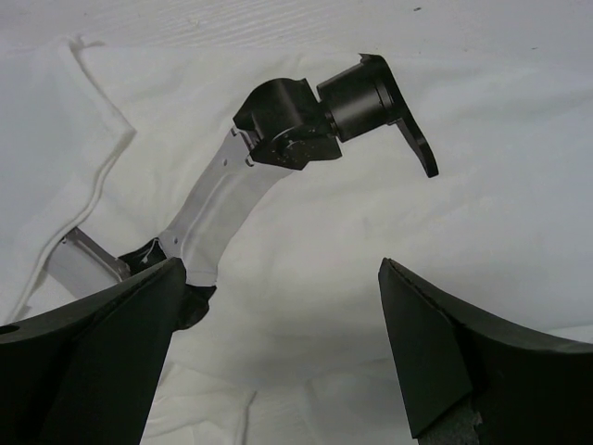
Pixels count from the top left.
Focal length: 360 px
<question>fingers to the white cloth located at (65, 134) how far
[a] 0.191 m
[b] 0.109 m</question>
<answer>[a] 0.191 m</answer>
